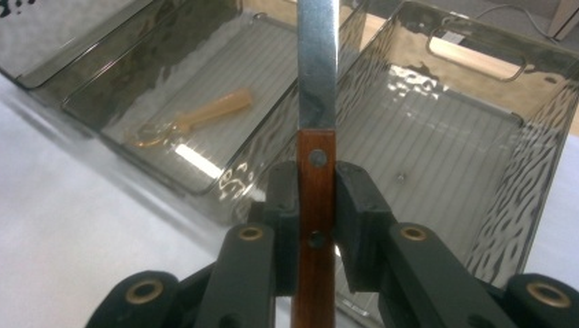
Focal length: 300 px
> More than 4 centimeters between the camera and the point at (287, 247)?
Yes.
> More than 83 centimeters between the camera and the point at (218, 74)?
No.
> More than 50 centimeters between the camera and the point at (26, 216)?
No.
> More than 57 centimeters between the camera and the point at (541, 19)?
Yes.
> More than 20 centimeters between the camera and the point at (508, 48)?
Yes.
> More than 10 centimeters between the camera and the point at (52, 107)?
Yes.
